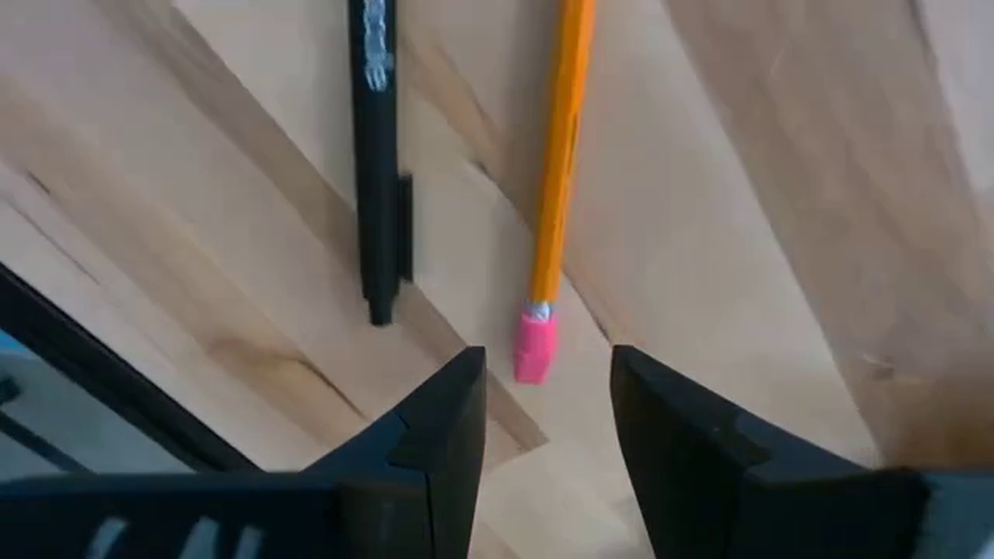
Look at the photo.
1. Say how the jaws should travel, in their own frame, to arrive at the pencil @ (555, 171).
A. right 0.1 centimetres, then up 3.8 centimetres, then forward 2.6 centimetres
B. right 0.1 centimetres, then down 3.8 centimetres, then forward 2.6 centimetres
A
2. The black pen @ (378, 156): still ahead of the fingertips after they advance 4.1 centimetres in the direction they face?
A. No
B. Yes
A
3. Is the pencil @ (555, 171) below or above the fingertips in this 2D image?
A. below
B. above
B
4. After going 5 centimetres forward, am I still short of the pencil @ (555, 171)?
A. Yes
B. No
B
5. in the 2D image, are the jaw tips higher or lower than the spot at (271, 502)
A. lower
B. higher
B
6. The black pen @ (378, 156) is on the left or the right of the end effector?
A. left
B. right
A
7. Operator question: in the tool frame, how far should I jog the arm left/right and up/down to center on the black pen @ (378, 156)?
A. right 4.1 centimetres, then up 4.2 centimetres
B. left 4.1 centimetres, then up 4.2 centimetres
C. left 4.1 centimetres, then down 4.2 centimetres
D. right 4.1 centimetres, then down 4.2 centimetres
B
